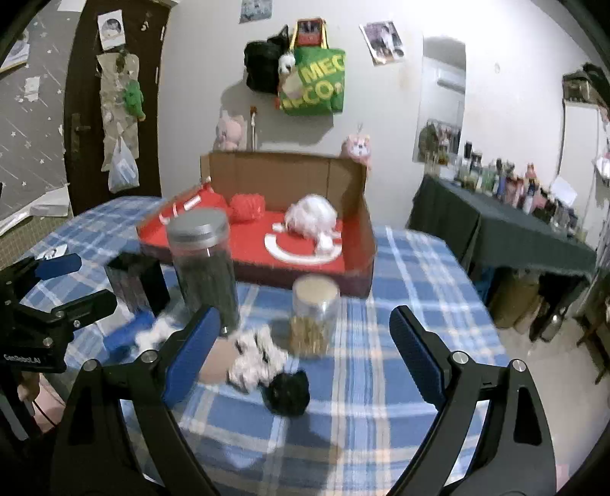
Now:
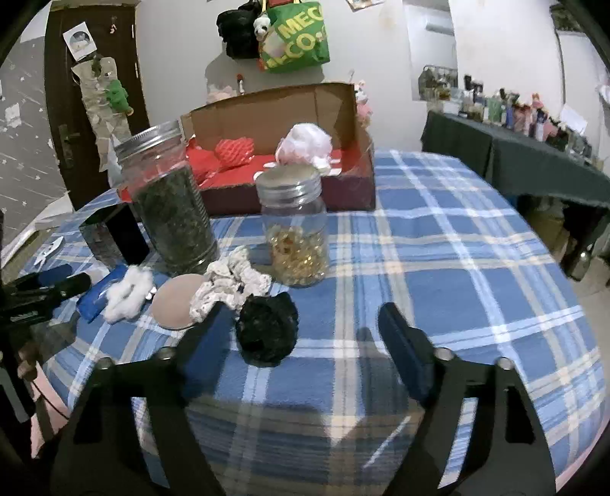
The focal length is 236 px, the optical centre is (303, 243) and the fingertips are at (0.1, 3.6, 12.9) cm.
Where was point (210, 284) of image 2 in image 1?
[243, 354]
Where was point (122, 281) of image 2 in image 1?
[152, 330]
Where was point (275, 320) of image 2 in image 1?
[301, 393]
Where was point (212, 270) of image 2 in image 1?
[242, 341]
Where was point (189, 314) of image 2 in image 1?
[228, 377]
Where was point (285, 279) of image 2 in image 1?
[297, 354]
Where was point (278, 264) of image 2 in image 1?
[294, 343]
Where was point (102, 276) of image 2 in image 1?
[125, 316]
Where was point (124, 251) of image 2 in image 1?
[151, 301]
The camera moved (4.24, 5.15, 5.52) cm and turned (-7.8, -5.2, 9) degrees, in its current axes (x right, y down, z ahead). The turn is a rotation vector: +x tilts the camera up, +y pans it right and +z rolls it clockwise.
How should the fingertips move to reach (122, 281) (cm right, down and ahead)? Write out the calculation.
In image 1: (152, 330)
Lens distortion: too large to triangulate
Estimated depth ~ 17.3 cm
Right of the camera ~ -17.1 cm
Down from the camera ~ 3.6 cm
From the fingertips = (right, down, depth) - fingertips = (-17.1, 3.6, 17.3) - (0.1, 3.6, 12.9) = (-17.2, 0.0, 4.4) cm
Between the fingers? no
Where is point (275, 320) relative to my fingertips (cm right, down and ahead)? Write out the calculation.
In image 1: (301, 393)
Lens distortion: too large to triangulate
Estimated depth ~ 10.9 cm
Right of the camera ~ -1.4 cm
Down from the camera ~ 3.7 cm
From the fingertips = (right, down, depth) - fingertips = (-1.4, 3.7, 10.9) - (0.1, 3.6, 12.9) = (-1.5, 0.1, -2.0) cm
Between the fingers? yes
